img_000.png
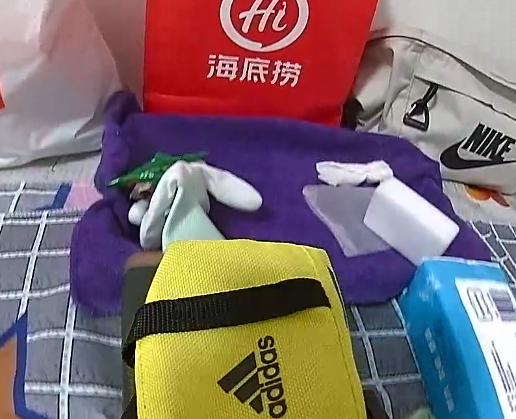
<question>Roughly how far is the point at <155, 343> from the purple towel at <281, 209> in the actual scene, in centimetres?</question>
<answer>27.6</answer>
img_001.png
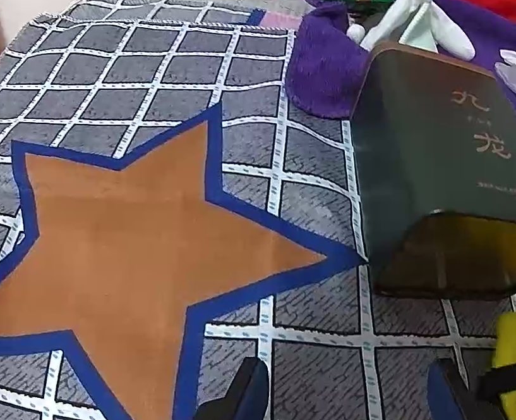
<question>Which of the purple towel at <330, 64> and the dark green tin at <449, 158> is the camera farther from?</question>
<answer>purple towel</answer>
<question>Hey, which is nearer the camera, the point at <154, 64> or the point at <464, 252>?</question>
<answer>point at <464, 252></answer>
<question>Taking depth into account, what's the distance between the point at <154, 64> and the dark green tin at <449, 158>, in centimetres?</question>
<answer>20.8</answer>
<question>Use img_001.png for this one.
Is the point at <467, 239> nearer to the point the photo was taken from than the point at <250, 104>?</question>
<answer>Yes.</answer>
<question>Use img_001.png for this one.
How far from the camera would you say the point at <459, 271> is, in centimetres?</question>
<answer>14.5</answer>
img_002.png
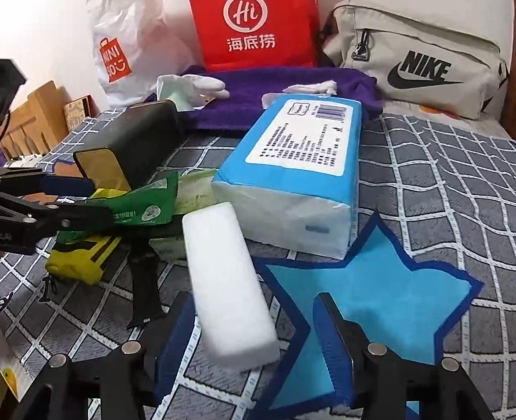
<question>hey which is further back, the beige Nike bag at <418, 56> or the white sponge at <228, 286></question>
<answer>beige Nike bag</answer>
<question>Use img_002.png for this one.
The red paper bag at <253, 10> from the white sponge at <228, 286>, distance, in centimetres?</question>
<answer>47.3</answer>
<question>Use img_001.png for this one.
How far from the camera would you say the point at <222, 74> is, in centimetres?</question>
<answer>25.0</answer>
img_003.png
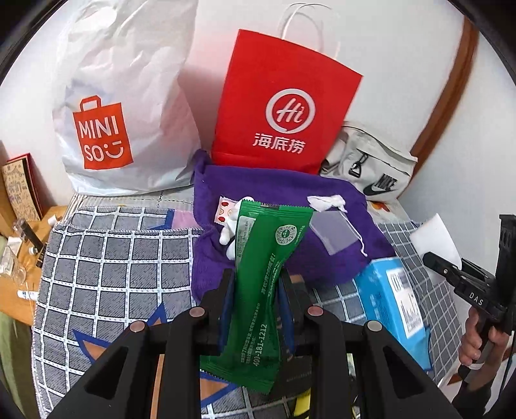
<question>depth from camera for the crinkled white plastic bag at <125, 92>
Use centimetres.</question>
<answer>14.2</answer>
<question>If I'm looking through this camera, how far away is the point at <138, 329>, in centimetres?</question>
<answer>6.1</answer>
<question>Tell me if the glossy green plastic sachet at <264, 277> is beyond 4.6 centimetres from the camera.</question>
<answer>Yes.</answer>
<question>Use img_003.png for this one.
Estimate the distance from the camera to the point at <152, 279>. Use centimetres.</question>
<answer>21.5</answer>
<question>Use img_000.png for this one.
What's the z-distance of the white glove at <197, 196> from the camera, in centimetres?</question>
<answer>28.3</answer>
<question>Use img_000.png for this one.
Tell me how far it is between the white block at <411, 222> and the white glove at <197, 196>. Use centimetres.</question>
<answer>18.2</answer>
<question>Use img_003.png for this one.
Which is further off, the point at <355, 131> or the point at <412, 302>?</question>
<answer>point at <355, 131></answer>
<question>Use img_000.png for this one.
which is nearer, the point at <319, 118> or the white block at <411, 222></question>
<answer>white block at <411, 222></answer>
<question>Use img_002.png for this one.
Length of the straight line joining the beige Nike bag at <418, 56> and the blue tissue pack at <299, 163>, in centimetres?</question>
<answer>36.6</answer>
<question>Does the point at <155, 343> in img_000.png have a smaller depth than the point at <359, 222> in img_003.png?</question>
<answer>Yes.</answer>
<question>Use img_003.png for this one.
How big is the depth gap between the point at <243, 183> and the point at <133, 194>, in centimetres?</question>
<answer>6.7</answer>
